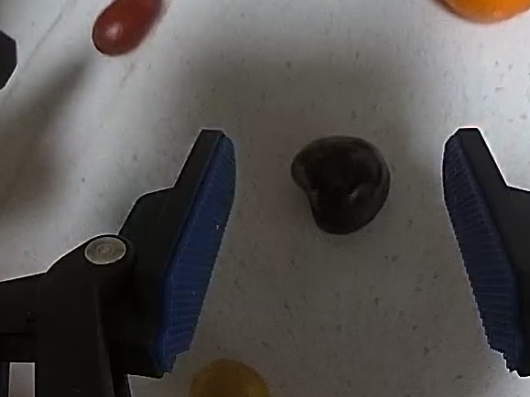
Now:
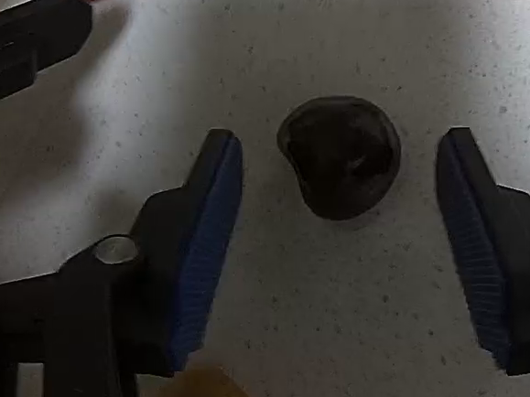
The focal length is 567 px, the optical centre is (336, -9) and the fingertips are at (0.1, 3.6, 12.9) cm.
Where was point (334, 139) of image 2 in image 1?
[339, 169]
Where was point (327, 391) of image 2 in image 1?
[331, 379]
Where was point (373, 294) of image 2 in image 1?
[368, 297]
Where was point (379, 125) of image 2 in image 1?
[374, 158]
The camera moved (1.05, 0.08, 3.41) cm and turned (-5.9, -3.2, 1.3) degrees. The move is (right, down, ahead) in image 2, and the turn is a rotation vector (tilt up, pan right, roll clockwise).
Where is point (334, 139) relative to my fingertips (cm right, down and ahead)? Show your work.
Same point in image 1: (339, 169)
Lens distortion: small
Corrected for the turn = (339, 169) rotated by (5.9, 3.2, -1.3) degrees = (374, 106)
Disparity in x = 374 - 334 = 40 px
Pixels from centre = 374 - 336 = 38 px
Depth = (focal length · move right - pixels from centre · move ahead) / disparity = (567 · 1.05 - 38 · 3.41) / 40 = (595.35 - 129.58) / 40 = 465.77 / 40 = 11.6 cm
Right of the camera = (x - centre x) · depth / focal length = (334 - 336) · 11.6 / 567 = 0.0 cm
Down from the camera = (y - centre y) · depth / focal length = (139 - (-9)) · 11.6 / 567 = 3.0 cm
From the fingertips = (right, down, depth) - fingertips = (0.0, 3.0, 11.6) - (0.1, 3.6, 12.9) = (-0.1, -0.6, -1.3) cm
Between the fingers? yes
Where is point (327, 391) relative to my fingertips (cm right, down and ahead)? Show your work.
Same point in image 1: (331, 379)
Lens distortion: large, but it mostly cancels out here
Corrected for the turn = (331, 379) rotated by (5.9, 3.2, -1.3) degrees = (370, 299)
Disparity in y = 299 - 391 = -92 px
Pixels from centre = 299 - (-9) = 308 px
Depth = (focal length · move down - pixels from centre · move ahead) / disparity = (567 · 0.08 - 308 · 3.41) / (-92) = (45.36 - 1050.28) / (-92) = -1004.92 / (-92) = 10.9 cm
Right of the camera ≈ -0.2 cm
Down from the camera ≈ 9.4 cm
From the fingertips = (right, down, depth) - fingertips = (-0.2, 9.4, 10.9) - (0.1, 3.6, 12.9) = (-0.3, 5.8, -2.0) cm
Between the fingers? no
